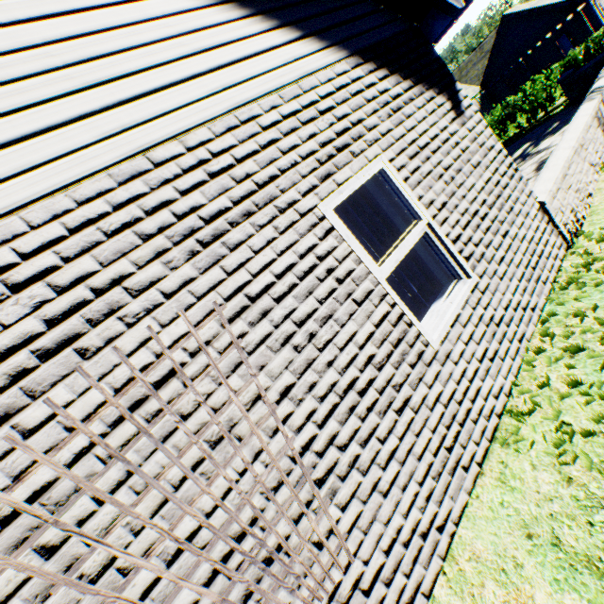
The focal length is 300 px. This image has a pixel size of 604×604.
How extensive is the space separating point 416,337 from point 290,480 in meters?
1.51

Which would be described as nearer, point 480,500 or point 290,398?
point 290,398

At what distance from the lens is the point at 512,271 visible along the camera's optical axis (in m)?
3.45

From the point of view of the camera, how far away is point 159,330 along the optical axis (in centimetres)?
174

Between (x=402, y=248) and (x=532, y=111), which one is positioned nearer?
(x=402, y=248)

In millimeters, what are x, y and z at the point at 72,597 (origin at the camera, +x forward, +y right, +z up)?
(1349, -1026, -1321)

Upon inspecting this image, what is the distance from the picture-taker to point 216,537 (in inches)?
63.8

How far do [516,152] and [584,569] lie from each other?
12.5 meters

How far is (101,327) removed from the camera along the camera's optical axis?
162 centimetres

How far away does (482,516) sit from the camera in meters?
2.30

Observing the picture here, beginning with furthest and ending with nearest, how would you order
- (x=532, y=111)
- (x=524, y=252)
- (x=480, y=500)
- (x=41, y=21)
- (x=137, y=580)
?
(x=532, y=111), (x=524, y=252), (x=480, y=500), (x=41, y=21), (x=137, y=580)

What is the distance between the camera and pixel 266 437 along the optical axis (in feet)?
6.12

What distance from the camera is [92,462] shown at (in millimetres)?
1481

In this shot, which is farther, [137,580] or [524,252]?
[524,252]

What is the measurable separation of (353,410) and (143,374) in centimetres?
139

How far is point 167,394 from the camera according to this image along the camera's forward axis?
169 cm

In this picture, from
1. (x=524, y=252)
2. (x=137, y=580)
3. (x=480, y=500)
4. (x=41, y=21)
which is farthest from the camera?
(x=524, y=252)

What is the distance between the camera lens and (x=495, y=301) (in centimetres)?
319

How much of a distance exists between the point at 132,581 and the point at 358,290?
2150 millimetres

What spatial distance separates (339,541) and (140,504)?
122 centimetres

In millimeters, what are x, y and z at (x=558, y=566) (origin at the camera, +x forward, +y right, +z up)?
(1776, 1507, -1557)

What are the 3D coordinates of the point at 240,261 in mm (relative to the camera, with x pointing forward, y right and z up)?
(2047, -419, 272)

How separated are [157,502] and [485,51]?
52.6 meters
